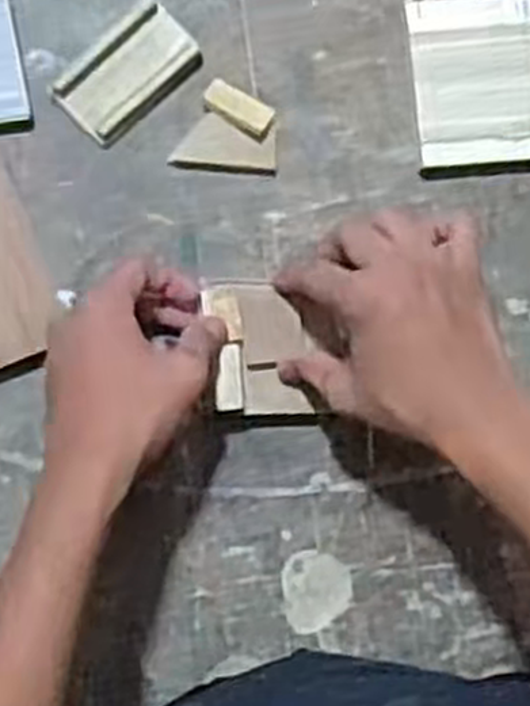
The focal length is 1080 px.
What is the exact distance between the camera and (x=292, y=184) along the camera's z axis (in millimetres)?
648

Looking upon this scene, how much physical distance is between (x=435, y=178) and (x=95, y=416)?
10.28 inches

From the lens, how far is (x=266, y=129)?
638mm

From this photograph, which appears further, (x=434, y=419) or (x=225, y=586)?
(x=225, y=586)

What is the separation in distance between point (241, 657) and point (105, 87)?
34.7cm

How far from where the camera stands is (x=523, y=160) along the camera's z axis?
2.157 ft

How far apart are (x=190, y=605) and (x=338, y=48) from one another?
34.7 cm

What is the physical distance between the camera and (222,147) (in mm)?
641

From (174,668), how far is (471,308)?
27.9 cm

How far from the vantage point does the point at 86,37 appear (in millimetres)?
632

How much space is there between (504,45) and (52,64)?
10.80 inches

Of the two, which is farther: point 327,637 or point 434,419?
point 327,637

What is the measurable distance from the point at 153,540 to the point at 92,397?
0.137m

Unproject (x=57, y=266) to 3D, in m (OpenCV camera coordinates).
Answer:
(-0.124, -0.052, 0.640)

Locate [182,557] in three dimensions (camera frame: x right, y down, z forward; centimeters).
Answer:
(-4.9, 12.0, 64.6)

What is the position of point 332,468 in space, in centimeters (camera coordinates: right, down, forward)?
(4.0, 6.8, 65.7)

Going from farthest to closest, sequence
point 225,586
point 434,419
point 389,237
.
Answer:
point 225,586 → point 389,237 → point 434,419

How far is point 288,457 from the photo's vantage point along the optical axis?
65.5 centimetres

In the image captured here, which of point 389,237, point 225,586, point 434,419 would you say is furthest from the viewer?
point 225,586

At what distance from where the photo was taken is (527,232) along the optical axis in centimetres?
66.8

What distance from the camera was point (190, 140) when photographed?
64.0 cm

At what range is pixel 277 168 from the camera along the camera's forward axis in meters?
0.646
